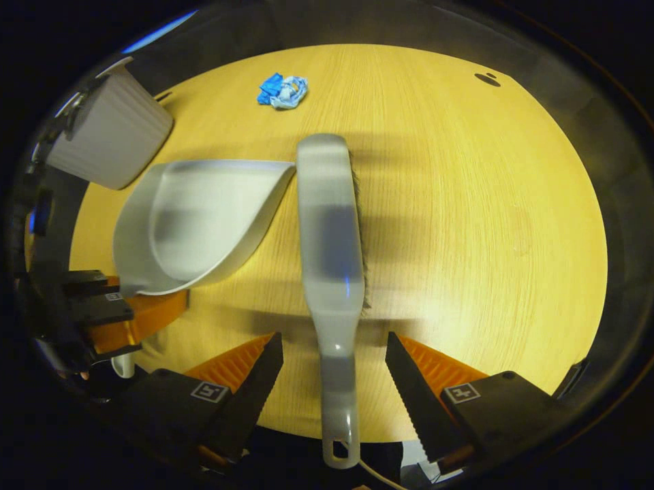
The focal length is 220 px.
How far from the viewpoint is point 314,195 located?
12.7 cm

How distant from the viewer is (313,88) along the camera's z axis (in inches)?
8.12

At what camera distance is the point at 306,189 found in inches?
5.03

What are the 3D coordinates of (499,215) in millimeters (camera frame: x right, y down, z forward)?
(157, -32, 150)

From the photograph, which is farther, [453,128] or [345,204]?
[453,128]

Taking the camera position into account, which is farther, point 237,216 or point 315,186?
point 237,216

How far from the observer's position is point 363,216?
0.548 ft

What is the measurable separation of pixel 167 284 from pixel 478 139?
36.2 centimetres

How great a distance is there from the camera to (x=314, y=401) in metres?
0.146

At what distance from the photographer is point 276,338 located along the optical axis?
0.134m

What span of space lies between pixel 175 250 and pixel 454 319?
0.267 meters

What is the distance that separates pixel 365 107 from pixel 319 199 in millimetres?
161

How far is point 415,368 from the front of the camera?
3.54 inches

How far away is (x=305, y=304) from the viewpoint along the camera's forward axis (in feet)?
0.534

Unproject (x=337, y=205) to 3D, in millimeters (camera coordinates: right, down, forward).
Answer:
(6, -27, 125)

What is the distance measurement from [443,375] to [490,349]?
10.6 cm

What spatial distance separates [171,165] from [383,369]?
33.2 centimetres

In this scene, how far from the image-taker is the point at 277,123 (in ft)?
0.656

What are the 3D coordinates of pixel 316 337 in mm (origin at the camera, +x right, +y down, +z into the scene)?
(-9, 83, 157)

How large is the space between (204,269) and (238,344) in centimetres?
8.2

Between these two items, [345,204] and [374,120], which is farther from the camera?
[374,120]
